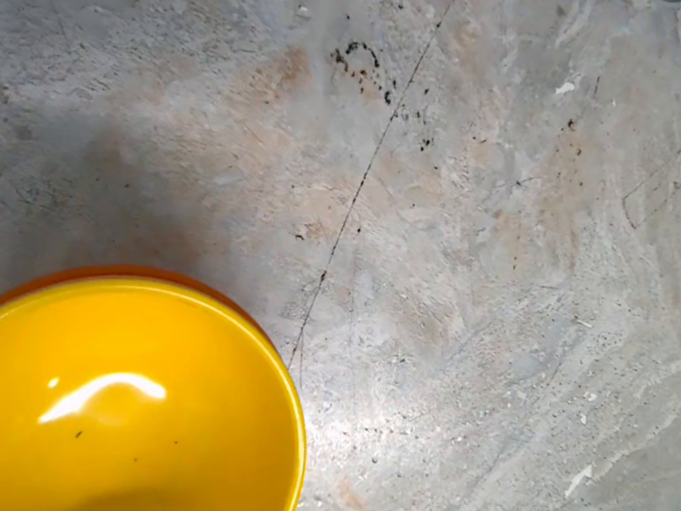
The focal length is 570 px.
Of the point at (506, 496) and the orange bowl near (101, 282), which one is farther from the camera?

point at (506, 496)

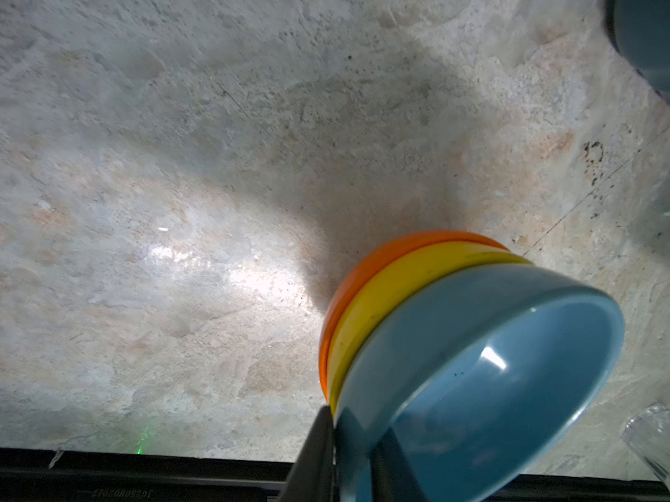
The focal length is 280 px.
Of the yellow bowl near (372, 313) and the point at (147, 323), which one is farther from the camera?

point at (147, 323)

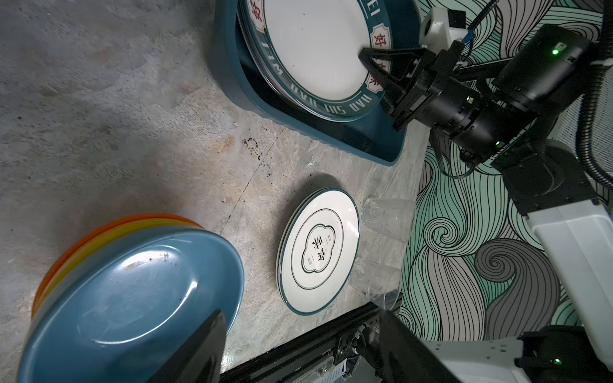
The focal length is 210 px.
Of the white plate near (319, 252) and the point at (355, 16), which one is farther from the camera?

white plate near (319, 252)

